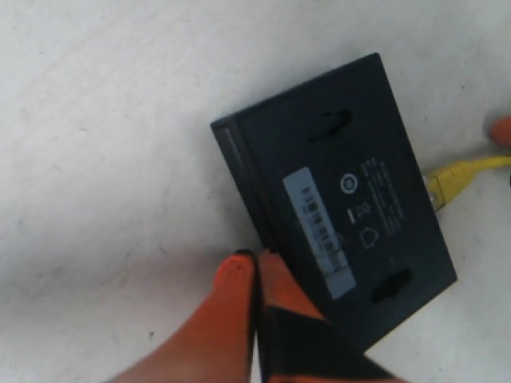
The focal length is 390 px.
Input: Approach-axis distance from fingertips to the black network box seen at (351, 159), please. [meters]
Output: 0.01
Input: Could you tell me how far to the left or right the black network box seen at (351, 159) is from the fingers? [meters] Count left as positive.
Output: -0.03
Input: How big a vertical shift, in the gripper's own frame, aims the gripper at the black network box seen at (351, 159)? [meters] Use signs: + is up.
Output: +0.03
